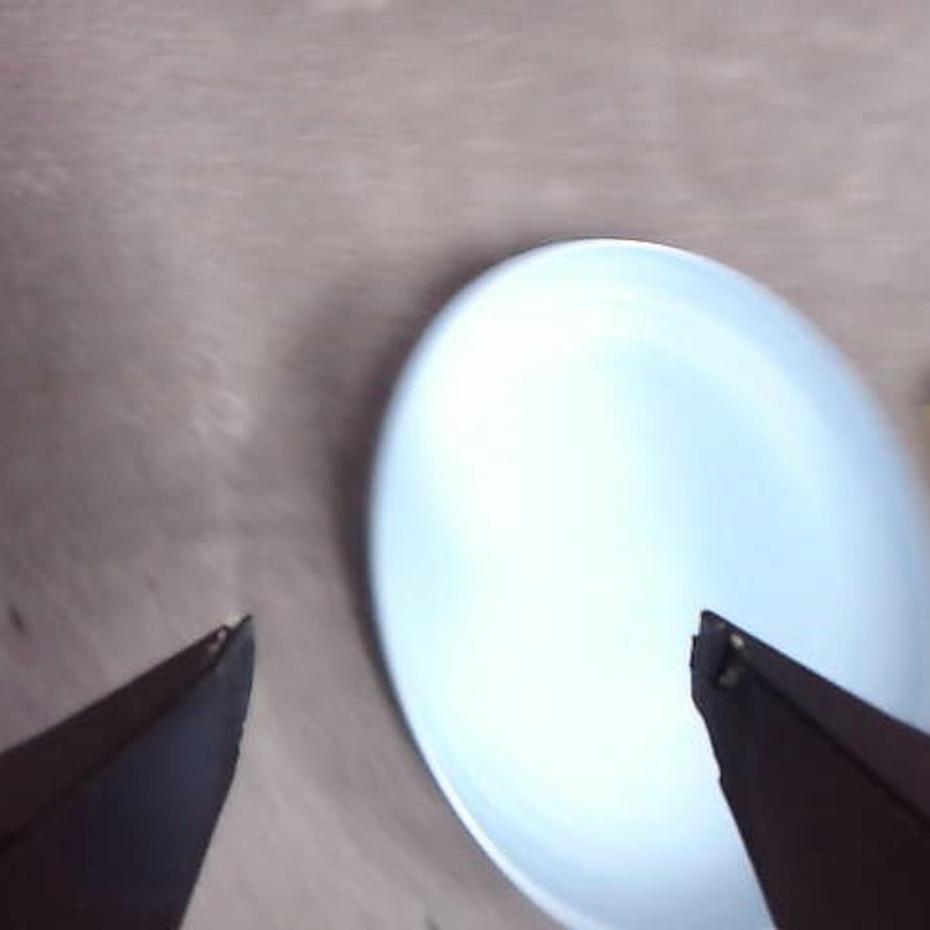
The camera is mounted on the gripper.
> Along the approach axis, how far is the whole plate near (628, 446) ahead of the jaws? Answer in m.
Estimated 0.153 m.
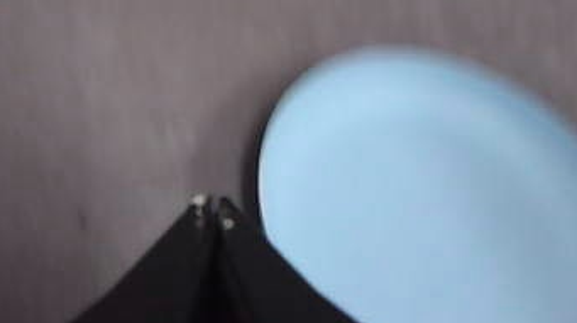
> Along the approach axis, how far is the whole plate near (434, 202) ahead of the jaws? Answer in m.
Estimated 0.229 m.
